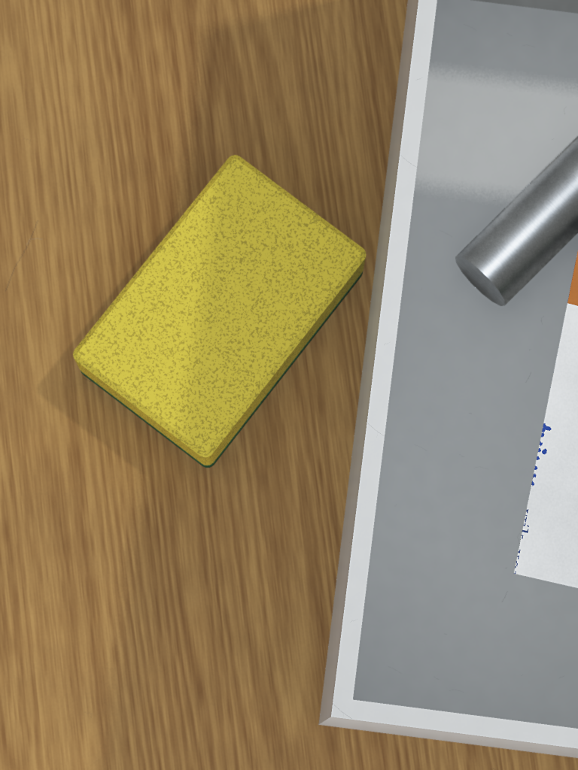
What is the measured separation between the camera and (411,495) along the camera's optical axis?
80.6cm

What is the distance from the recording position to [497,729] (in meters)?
0.63

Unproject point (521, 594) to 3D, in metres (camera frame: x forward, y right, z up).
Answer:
(0.800, 0.089, -0.080)

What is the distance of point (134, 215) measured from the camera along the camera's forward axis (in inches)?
32.60

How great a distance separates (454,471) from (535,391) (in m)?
0.04

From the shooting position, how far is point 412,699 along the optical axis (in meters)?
0.79

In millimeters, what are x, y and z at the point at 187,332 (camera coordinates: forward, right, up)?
(787, -38, 20)

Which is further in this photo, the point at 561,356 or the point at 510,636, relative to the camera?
the point at 510,636

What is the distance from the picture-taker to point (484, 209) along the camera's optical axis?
0.83 meters

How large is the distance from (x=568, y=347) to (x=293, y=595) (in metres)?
0.20

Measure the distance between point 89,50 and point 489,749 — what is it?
31.9cm

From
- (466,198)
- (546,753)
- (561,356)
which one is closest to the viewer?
(561,356)

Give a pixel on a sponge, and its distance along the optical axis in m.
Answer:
(220, 310), 0.789 m

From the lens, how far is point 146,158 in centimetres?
83.2

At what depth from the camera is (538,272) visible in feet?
2.70

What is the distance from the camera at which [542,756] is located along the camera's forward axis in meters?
0.79

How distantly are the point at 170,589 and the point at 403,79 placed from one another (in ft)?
0.70
